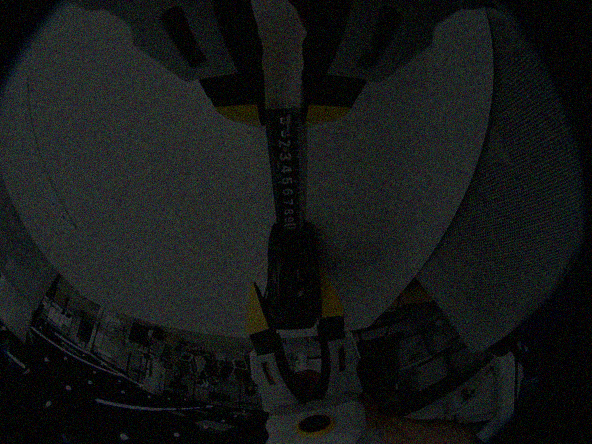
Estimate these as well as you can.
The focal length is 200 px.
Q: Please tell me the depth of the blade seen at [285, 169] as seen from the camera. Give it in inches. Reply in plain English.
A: Its depth is about 5.3 inches.
